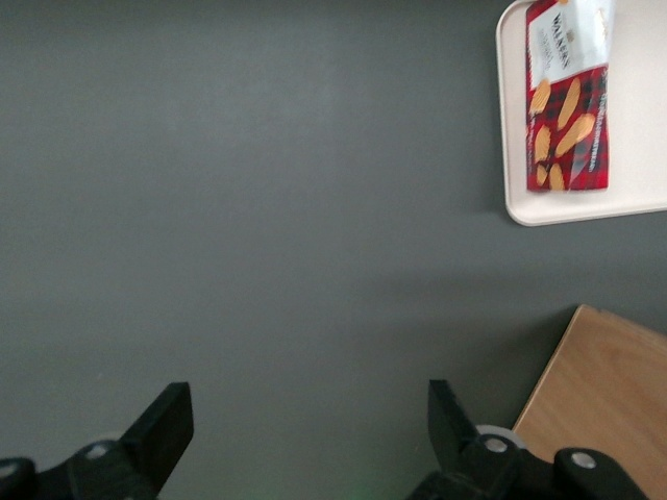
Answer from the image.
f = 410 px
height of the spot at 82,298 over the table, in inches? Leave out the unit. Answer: 0.0
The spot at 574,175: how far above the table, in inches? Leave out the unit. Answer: 2.8
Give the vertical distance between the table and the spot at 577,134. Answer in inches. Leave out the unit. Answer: 3.1
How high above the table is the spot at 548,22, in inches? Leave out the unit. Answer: 1.7
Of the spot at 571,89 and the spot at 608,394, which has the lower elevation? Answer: spot at 571,89
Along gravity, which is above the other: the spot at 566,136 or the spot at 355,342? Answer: spot at 566,136
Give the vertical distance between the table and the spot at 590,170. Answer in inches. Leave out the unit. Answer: 3.2
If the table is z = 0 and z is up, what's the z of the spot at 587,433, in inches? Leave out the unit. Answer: 5.0
